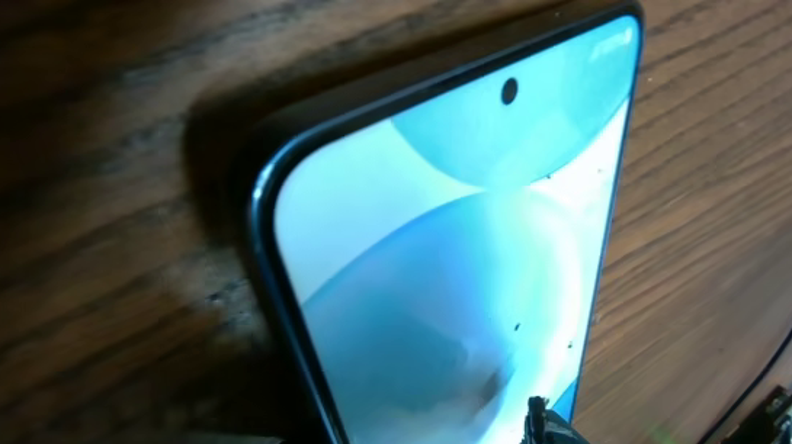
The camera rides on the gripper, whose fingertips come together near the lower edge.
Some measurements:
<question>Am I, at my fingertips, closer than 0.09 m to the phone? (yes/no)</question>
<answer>Yes.</answer>
